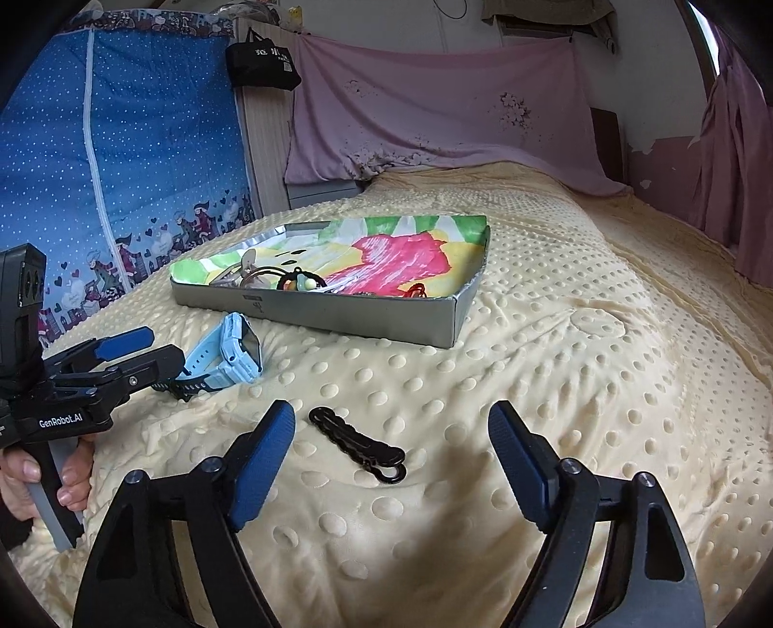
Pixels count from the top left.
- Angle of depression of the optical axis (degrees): 29
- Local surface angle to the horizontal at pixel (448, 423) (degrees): 0
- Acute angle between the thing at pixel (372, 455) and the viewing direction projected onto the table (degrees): 49
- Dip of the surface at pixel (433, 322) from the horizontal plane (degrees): 90
